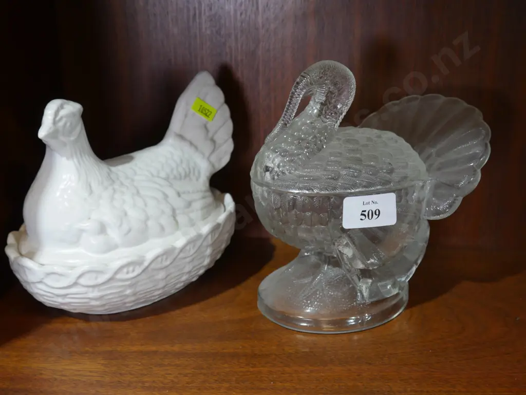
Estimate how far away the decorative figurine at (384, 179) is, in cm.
51.8
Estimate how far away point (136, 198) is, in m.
0.471
